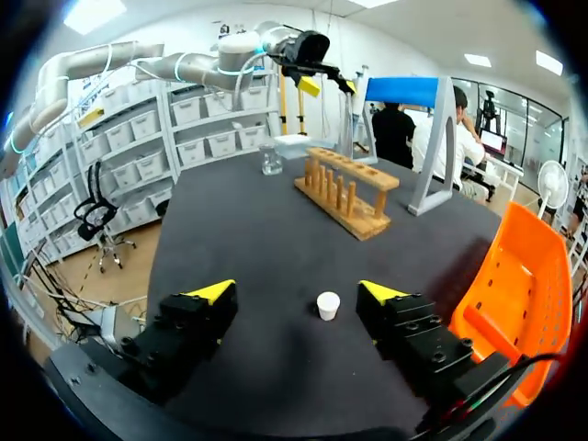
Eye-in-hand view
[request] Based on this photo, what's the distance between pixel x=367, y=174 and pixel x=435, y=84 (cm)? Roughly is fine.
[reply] ~24 cm
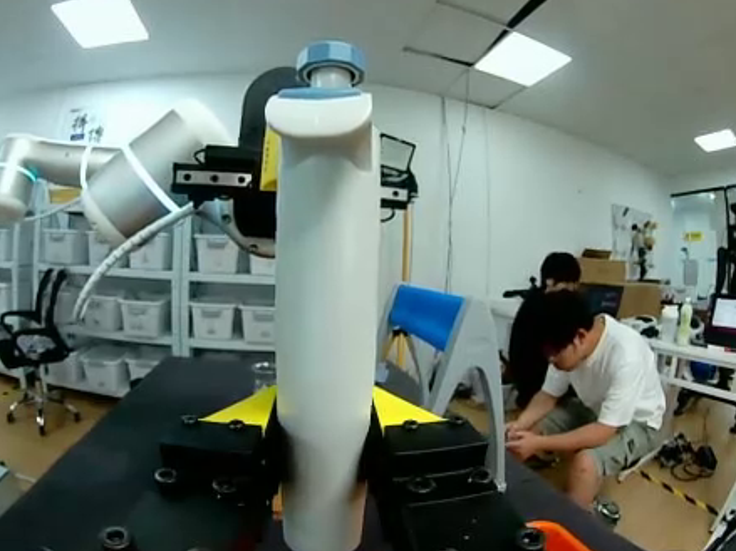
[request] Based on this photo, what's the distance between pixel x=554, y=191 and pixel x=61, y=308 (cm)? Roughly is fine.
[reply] ~447 cm
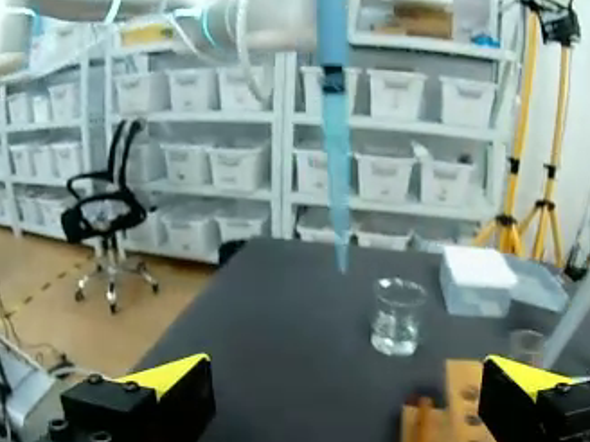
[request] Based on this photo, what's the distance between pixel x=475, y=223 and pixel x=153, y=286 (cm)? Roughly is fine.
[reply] ~190 cm
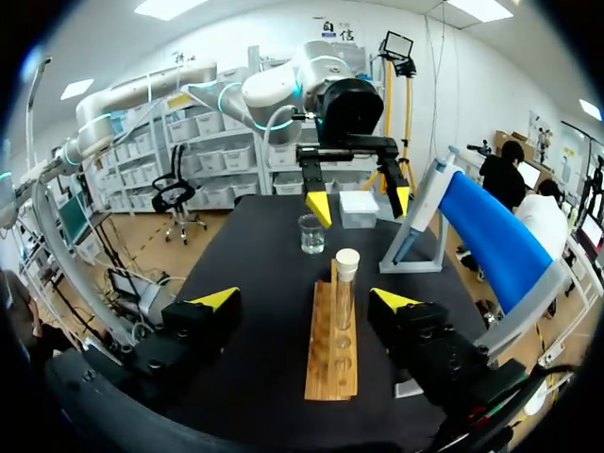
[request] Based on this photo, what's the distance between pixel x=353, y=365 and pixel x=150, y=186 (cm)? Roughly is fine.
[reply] ~341 cm
